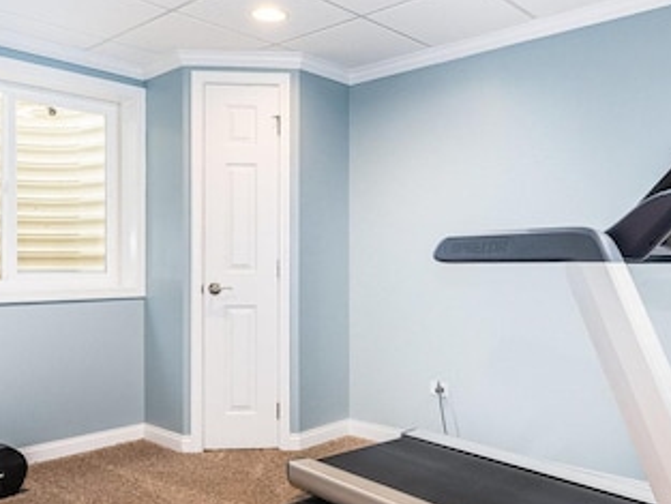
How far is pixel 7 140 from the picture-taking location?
3.78 meters

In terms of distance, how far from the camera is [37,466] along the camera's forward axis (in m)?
3.60

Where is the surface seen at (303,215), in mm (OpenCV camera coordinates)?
(-185, -220, 3964)

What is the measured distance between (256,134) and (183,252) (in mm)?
828

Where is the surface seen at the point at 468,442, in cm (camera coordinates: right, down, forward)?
(67, 96, 319)

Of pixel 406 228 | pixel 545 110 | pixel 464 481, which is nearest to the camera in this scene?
pixel 464 481

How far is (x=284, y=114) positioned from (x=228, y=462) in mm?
2033

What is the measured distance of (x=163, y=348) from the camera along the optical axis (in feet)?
13.2

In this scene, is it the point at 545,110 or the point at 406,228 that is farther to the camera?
the point at 406,228

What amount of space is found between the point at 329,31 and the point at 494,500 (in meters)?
2.46

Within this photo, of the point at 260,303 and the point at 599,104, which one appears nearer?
the point at 599,104

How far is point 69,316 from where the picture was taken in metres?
3.83

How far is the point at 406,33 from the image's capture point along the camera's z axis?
3.50m

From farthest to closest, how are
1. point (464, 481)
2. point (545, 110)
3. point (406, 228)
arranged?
point (406, 228)
point (545, 110)
point (464, 481)

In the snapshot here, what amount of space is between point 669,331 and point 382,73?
2.28m

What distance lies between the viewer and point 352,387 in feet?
13.7

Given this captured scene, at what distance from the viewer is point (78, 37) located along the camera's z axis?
3.66m

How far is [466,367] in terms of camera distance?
140 inches

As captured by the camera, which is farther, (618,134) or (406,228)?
(406,228)

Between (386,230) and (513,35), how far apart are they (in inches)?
52.7

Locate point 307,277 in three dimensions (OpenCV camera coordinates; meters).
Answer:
(-0.16, 0.16, 3.98)

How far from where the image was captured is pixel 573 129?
314cm

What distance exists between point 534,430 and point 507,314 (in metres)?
0.61
